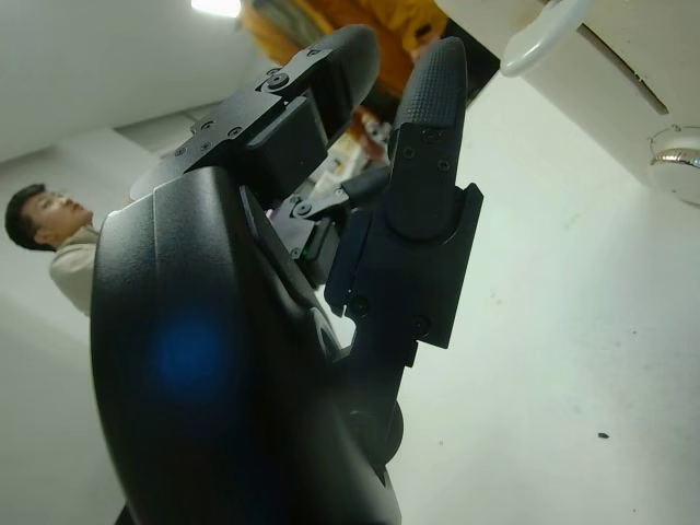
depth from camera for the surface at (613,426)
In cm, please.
13.4 cm
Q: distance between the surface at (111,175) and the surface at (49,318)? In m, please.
1.046 m
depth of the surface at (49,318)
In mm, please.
1653 mm
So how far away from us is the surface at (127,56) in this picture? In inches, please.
81.9 in
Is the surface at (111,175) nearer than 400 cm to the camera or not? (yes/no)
yes
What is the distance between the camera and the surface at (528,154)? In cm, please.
30.5 cm
